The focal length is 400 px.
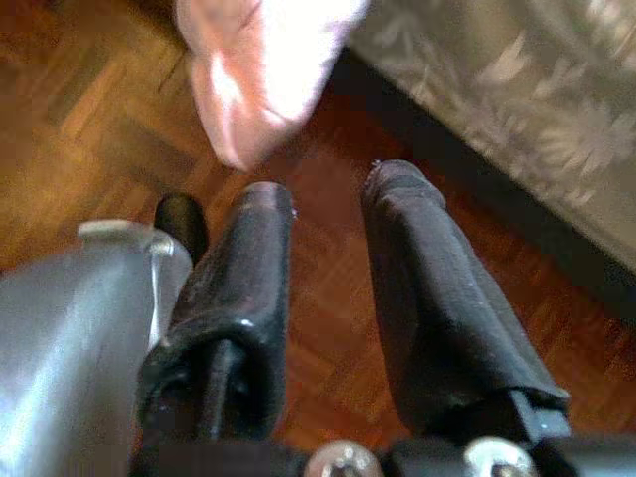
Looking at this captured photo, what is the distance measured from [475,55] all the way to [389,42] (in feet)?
0.282

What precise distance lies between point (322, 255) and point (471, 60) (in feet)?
1.341

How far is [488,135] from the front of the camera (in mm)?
445

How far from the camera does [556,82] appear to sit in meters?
0.343

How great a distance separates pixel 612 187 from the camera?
0.414m

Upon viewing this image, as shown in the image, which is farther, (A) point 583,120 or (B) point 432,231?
(A) point 583,120

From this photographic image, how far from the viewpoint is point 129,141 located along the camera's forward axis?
0.600 meters

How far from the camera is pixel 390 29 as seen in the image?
37.5cm

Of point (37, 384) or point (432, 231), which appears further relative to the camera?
point (37, 384)

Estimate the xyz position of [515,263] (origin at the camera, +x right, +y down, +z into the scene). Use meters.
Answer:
(0.395, 0.058, 0.772)

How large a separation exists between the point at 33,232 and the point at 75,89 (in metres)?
0.219

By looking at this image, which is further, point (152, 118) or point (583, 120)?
point (152, 118)

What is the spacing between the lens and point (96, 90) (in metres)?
0.581

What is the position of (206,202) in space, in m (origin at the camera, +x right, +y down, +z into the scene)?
(-0.173, -0.051, 0.630)

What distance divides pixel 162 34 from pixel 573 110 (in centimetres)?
54.8

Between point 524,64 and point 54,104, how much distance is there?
610mm

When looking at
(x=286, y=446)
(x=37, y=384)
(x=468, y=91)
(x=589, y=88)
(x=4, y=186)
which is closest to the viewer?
(x=286, y=446)

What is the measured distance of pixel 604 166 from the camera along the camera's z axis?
39.5 centimetres

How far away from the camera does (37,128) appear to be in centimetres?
57.1

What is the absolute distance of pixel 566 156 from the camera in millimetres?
413

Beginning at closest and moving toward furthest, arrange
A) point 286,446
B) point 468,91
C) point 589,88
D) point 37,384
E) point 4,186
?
1. point 286,446
2. point 37,384
3. point 589,88
4. point 468,91
5. point 4,186

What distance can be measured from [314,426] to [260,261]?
747mm

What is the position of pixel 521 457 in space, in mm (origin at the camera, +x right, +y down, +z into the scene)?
(32, 34, 60)
